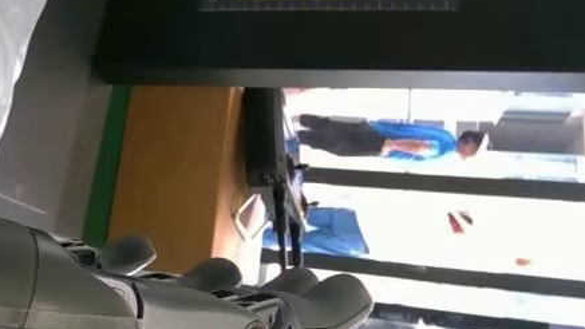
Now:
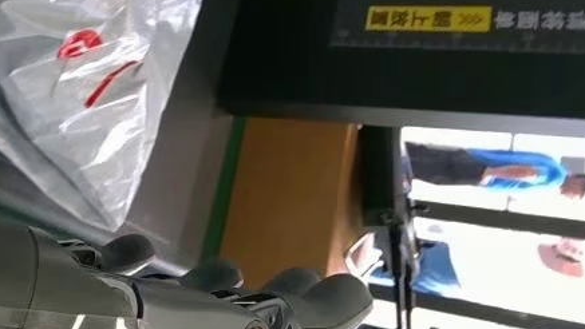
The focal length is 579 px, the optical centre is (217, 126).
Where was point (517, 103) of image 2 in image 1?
[372, 58]
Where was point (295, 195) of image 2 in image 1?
[182, 162]
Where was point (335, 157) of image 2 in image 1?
[219, 122]
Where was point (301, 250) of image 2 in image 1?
[191, 215]
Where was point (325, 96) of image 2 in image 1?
[198, 61]
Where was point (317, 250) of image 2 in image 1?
[206, 214]
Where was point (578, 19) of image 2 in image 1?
out of view
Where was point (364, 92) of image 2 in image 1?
[234, 55]
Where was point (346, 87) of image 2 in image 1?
[216, 51]
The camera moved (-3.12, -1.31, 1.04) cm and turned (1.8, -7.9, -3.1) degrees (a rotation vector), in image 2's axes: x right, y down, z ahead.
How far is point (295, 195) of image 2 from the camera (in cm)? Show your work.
Same point in image 1: (182, 162)
Lens distortion: small
With the camera's turn undone = (182, 162) rotated by (-1.8, 7.9, 3.1) degrees = (260, 181)
Parallax in x = 260 - 295 = -35 px
Pixels from centre = 260 - 217 = 43 px
Depth = (focal length * move right - pixels from centre * move ahead) / parallax = (579 * (-3.12) - 43 * 1.04) / (-35) = (-1806.48 - 44.72) / (-35) = -1851.2 / (-35) = 52.9 cm
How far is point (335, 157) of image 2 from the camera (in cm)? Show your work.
Same point in image 1: (219, 122)
Lens distortion: small
With the camera's turn undone = (219, 122) rotated by (-1.8, 7.9, 3.1) degrees = (299, 143)
Parallax in x = 299 - 335 = -36 px
Pixels from centre = 299 - 217 = 82 px
Depth = (focal length * move right - pixels from centre * move ahead) / parallax = (579 * (-3.12) - 82 * 1.04) / (-36) = (-1806.48 - 85.28) / (-36) = -1891.76 / (-36) = 52.5 cm
